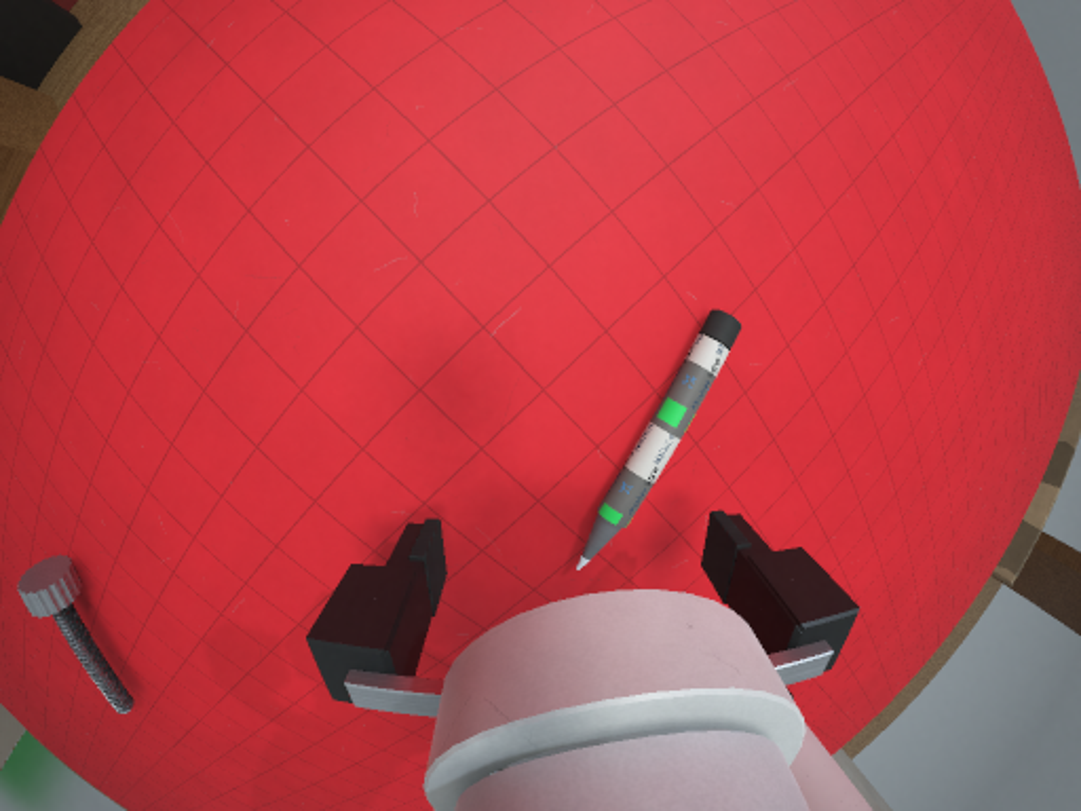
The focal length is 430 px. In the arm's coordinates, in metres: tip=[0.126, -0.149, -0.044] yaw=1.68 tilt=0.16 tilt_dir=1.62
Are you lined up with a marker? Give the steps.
Marker: at (664, 429)
Where the gripper would land: (560, 511)
Error right in the image ≈ 0.040 m
Error up in the image ≈ 0.040 m
Image right, in the arm's axes = (cos(yaw), sin(yaw)) = (cos(1.68), sin(1.68)) = (-0.109, 0.994)
Image up, in the arm's axes = (-sin(yaw), cos(yaw)) = (-0.994, -0.109)
Move = error right · image right + error up · image up = 0.040 · (-0.109, 0.994) + 0.040 · (-0.994, -0.109) = (-0.044, 0.035) m
Goal = tip + move = (0.126, -0.149) + (-0.044, 0.035) = (0.082, -0.114) m
Distance to move = √((-0.044)² + 0.035²) = 0.056 m
Lined up (within 0.02 m)? 0.056 ≥ 0.02, so no
